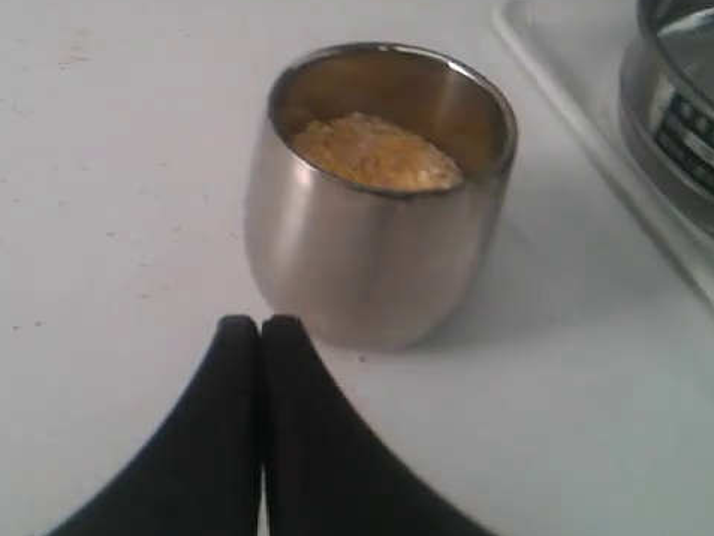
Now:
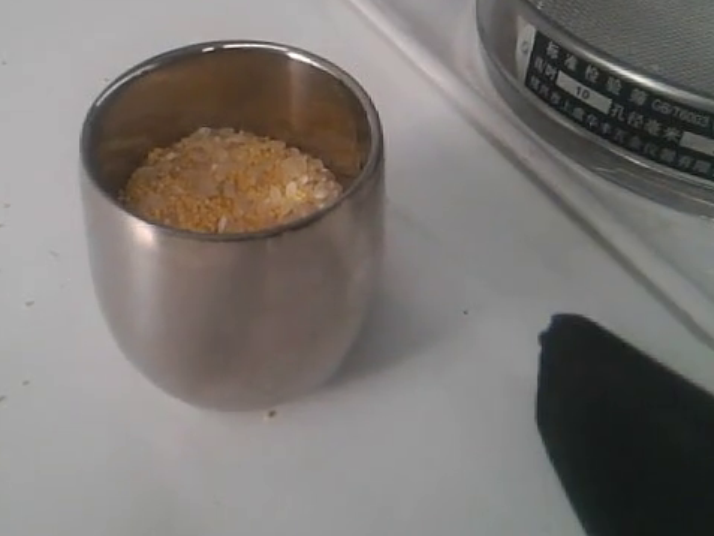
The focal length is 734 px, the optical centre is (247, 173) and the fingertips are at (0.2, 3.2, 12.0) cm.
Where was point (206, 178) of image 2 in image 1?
[352, 152]
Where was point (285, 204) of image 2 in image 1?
[415, 187]
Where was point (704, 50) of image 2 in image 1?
out of view
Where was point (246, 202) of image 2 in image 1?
[381, 179]
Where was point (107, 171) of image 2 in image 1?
[278, 126]
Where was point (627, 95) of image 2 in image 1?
out of view
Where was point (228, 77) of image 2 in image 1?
[392, 75]
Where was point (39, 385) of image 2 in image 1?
[177, 293]
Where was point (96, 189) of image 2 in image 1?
[274, 133]
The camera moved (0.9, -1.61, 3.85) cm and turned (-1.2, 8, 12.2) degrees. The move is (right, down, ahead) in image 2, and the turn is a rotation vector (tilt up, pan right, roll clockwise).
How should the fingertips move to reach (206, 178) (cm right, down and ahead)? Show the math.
Same point in image 1: (352, 152)
Lens distortion: small
With the camera's turn undone = (352, 152) rotated by (1.2, -8, -12.2) degrees = (241, 126)
Shift in y = 126 - 178 = -52 px
Pixels from centre = 126 - 173 = -47 px
Depth = (focal length * move down - pixels from centre * move ahead) / shift = (734 * (-1.61) - (-47) * 3.85) / (-52) = (-1181.74 - (-180.95)) / (-52) = -1000.79 / (-52) = 19.2 cm
Right of the camera = (x - centre x) * depth / focal length = (206 - 247) * 19.2 / 734 = -1.1 cm
Down from the camera = (y - centre y) * depth / focal length = (178 - 173) * 19.2 / 734 = 0.1 cm
Offset = (right, down, depth) - fingertips = (-1.1, 0.1, 19.2) - (0.2, 3.2, 12.0) = (-1.3, -3.1, 7.2) cm
Is that point where the fingertips would close? no
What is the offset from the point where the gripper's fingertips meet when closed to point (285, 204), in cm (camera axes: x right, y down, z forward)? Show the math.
Same point in image 1: (415, 187)
Lens distortion: small
With the camera's turn undone = (415, 187) rotated by (1.2, -8, -12.2) degrees = (308, 147)
Shift in y = 147 - 204 = -57 px
Pixels from centre = 147 - 173 = -26 px
Depth = (focal length * move down - pixels from centre * move ahead) / shift = (734 * (-1.61) - (-26) * 3.85) / (-57) = (-1181.74 - (-100.1)) / (-57) = -1081.64 / (-57) = 19.0 cm
Right of the camera = (x - centre x) * depth / focal length = (285 - 247) * 19.0 / 734 = 1.0 cm
Down from the camera = (y - centre y) * depth / focal length = (204 - 173) * 19.0 / 734 = 0.8 cm
Offset = (right, down, depth) - fingertips = (1.0, 0.8, 19.0) - (0.2, 3.2, 12.0) = (0.8, -2.4, 7.0) cm
Is that point where the fingertips would close? no
